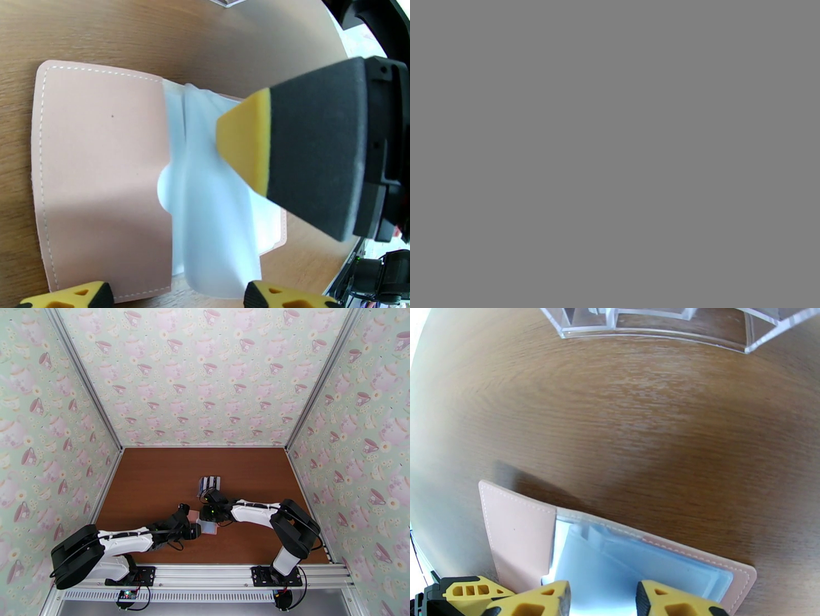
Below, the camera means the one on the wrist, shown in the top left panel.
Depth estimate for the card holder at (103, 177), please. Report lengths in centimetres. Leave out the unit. 9.2
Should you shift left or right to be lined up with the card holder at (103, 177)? left
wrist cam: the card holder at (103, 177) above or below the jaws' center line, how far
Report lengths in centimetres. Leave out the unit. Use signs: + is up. 4.1
